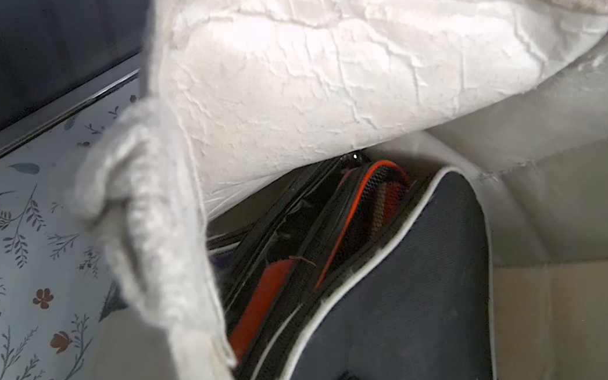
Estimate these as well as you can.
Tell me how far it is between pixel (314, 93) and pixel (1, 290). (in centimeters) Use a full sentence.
The estimated distance from pixel (1, 290) to pixel (314, 93) is 33.2 cm.
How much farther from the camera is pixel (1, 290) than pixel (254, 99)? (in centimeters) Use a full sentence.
How much farther pixel (1, 290) is than pixel (254, 99) from the camera: 16.6 cm.
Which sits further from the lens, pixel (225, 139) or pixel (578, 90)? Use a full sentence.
As for pixel (578, 90) and pixel (225, 139), the farther away is pixel (578, 90).
